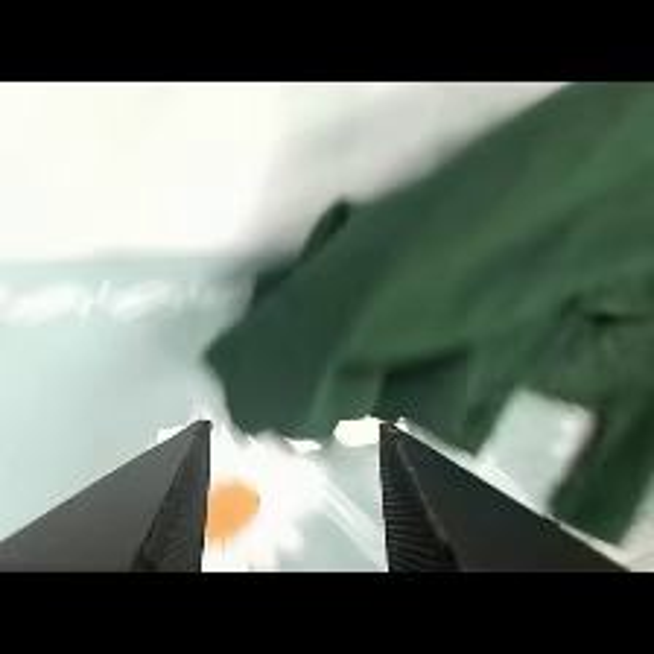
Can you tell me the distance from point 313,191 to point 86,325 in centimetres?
10.4

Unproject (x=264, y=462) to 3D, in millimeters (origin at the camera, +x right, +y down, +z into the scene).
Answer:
(-19, 60, 335)

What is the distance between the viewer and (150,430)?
29.1cm

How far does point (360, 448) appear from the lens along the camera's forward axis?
371 mm

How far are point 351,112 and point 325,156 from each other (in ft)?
0.07

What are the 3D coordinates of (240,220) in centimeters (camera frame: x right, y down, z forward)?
(-2.5, -4.6, 27.2)

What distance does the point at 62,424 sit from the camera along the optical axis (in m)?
0.27

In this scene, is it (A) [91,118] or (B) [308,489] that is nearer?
(A) [91,118]

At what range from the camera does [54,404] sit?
0.26 m

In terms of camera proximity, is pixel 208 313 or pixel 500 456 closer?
pixel 208 313

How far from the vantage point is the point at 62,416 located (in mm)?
266

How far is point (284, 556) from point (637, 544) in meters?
0.42

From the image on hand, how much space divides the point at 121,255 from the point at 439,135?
0.495ft

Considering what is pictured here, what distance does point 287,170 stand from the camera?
275mm

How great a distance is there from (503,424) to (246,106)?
270mm

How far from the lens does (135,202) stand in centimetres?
24.6

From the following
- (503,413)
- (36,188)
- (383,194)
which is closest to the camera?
(36,188)

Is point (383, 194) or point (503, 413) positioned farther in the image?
point (503, 413)

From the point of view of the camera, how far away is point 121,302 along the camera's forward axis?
0.26 meters

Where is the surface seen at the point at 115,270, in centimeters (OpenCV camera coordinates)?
(-6.8, -2.5, 25.2)

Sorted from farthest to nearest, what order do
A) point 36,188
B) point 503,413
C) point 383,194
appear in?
point 503,413
point 383,194
point 36,188

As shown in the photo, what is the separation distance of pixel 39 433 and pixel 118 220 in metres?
0.09

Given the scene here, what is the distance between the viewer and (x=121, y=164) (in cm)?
23.7
